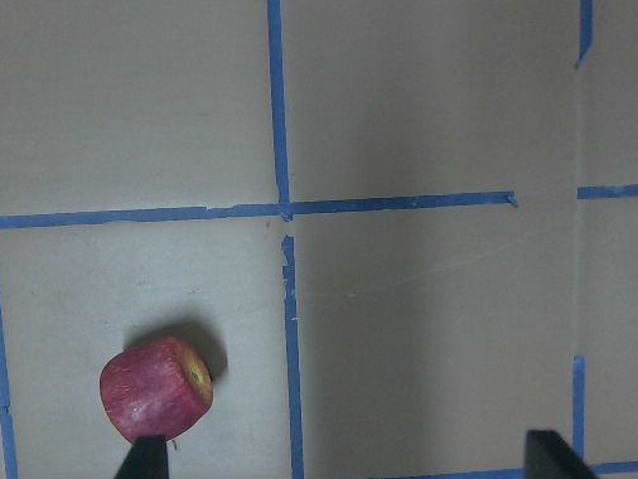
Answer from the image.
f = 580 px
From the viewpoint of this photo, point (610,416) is 505 mm away.
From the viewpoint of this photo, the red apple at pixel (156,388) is 434 mm away.
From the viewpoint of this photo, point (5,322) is 467 mm away.
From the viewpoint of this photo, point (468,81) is 459 mm away.
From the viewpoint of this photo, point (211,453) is 493 mm away.
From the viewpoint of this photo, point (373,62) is 454 mm away.
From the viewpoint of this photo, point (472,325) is 487 mm away.
